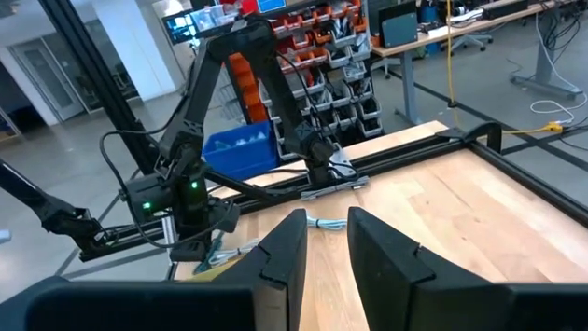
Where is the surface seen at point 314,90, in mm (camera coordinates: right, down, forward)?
(150, -557, 2247)

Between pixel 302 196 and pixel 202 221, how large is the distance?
0.862 feet

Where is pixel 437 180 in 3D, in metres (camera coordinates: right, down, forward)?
(0.315, 0.033, 0.657)

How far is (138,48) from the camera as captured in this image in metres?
5.113

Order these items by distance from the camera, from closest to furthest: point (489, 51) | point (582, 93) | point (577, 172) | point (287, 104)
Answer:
point (287, 104) < point (577, 172) < point (582, 93) < point (489, 51)

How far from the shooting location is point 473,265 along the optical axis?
18.08 inches

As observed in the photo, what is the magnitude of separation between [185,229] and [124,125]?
0.257 m

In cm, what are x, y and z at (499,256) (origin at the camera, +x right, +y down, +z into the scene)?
(31.9, 14.2, 45.9)

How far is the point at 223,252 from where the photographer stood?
0.640 metres

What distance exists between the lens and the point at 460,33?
207.9 centimetres

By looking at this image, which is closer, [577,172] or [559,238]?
[559,238]

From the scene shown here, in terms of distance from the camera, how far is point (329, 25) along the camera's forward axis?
6.888ft

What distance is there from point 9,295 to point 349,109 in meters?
2.827

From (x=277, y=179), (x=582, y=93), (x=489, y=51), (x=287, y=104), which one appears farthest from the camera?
(x=489, y=51)

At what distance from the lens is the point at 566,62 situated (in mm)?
3017

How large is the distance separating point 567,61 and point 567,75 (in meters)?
0.401

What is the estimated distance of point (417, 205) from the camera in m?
0.610

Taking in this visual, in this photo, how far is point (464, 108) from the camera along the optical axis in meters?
2.790

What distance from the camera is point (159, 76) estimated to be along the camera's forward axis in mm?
5337

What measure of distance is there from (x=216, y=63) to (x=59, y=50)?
6.670m

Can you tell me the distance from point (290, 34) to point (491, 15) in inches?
57.41

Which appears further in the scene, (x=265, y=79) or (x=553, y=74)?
(x=553, y=74)

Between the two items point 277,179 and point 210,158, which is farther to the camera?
point 210,158
